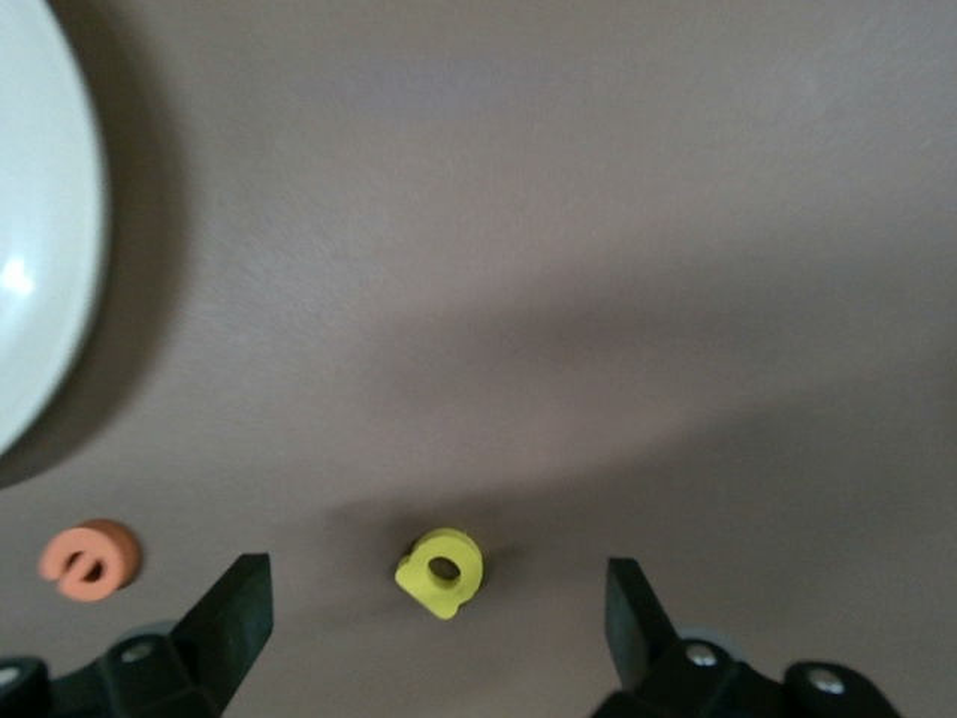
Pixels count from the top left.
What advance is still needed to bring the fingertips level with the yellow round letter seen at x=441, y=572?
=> 2.9 cm.
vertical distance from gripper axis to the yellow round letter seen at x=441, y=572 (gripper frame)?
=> 1.5 cm down.
